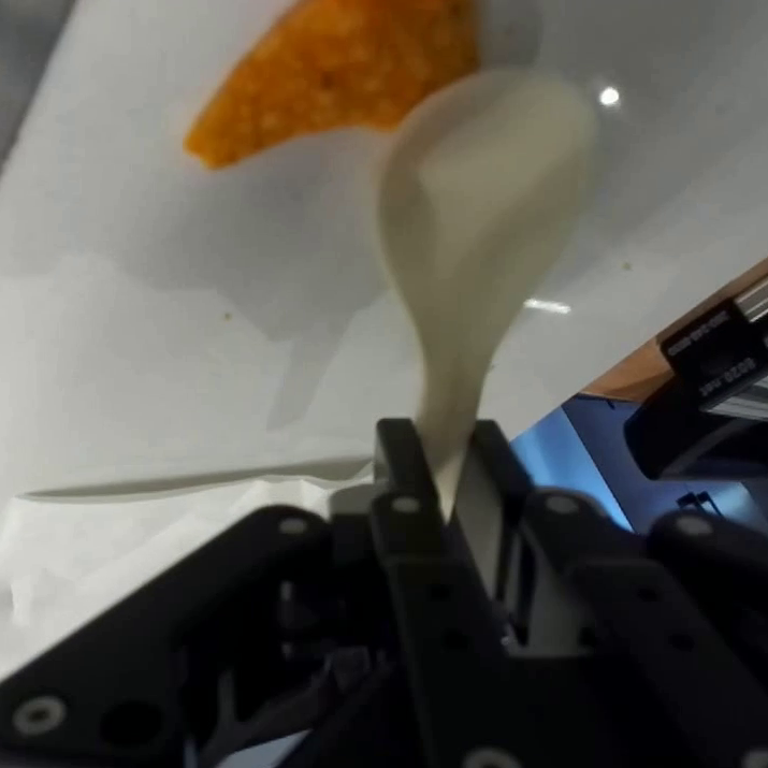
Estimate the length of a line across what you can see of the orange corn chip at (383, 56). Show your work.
Actual size ≈ 4.1 cm
Edges: (213, 95), (477, 35)
Size in the image = √((477 − 213)² + (95 − 35)²) = 271 px
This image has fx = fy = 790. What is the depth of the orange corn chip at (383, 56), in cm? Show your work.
Distance = focal length × actual size / size in the image = 790 × 4.1 / 271 = 12.0 cm
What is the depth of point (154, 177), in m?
0.12
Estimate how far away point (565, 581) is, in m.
0.10
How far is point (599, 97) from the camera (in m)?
0.14
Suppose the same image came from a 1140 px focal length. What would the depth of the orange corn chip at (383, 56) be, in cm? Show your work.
Distance = focal length × actual size / size in the image = 1140 × 4.1 / 271 = 17.2 cm
